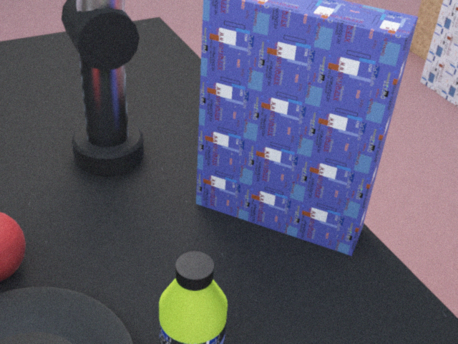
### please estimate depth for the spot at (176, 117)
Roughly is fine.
Maybe 918 millimeters.

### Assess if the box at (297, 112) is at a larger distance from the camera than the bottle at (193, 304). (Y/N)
Y

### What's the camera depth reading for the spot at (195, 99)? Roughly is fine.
About 964 millimeters.

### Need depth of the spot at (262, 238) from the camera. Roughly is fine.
The spot at (262, 238) sits about 724 millimeters away.

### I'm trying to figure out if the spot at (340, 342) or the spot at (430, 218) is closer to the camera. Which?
The spot at (340, 342) is closest.

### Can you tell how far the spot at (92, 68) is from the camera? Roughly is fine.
720 millimeters or so.

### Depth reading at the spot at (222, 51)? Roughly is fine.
It's roughly 626 millimeters from the lens.

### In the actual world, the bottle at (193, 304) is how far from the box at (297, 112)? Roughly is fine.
roughly 245 millimeters

